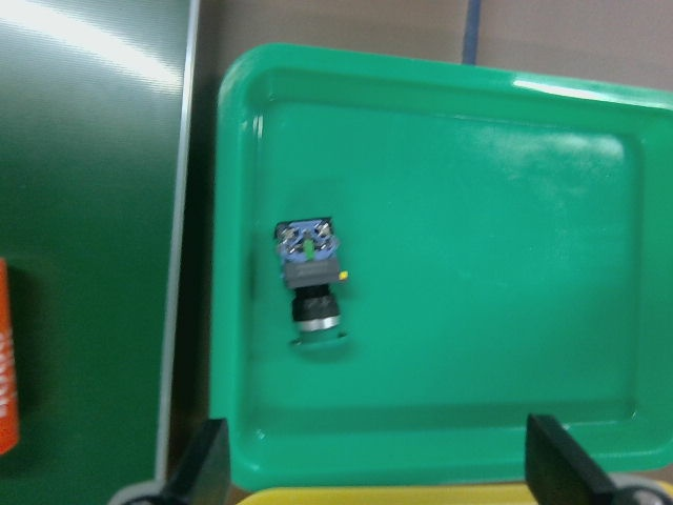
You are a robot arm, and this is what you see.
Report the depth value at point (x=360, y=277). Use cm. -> 31.8 centimeters
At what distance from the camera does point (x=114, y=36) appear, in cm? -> 21.9 centimeters
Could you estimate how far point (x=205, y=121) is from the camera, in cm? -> 29.5 centimeters
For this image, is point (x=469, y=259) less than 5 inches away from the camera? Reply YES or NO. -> NO
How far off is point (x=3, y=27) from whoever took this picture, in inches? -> 8.3 inches
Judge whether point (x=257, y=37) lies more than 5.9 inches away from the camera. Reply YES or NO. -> YES
